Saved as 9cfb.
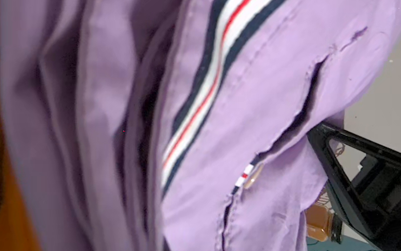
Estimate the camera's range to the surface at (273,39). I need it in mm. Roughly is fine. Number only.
98
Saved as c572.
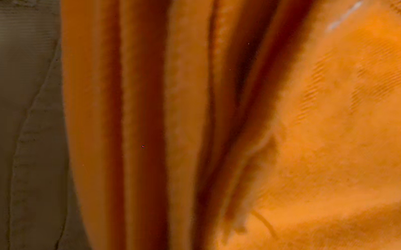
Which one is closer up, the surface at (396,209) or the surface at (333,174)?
surface at (333,174)
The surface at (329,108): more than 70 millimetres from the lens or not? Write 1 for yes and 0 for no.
1
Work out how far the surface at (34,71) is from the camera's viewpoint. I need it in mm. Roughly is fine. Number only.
162
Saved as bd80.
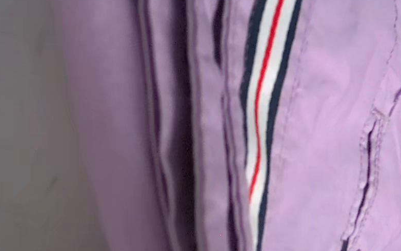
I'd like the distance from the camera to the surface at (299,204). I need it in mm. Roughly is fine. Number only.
120
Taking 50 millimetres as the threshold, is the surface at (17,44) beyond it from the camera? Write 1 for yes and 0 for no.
1
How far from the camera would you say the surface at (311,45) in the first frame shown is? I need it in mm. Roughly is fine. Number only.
129
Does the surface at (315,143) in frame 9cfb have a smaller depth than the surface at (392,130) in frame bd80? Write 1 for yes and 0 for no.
0
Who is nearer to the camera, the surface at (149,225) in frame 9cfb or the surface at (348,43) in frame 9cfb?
surface at (149,225) in frame 9cfb
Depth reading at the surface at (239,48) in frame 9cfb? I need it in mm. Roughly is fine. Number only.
88
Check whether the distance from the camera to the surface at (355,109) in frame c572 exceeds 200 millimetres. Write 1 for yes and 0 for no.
0
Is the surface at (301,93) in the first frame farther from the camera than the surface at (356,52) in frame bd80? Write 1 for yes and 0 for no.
1
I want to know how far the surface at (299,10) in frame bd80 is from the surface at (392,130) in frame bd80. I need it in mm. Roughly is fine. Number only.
104
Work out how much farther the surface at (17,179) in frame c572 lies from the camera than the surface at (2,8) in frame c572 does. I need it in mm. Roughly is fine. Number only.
39
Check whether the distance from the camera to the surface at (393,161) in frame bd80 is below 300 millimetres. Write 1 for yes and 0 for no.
1
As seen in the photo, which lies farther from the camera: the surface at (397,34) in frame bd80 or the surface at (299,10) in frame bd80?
surface at (397,34) in frame bd80
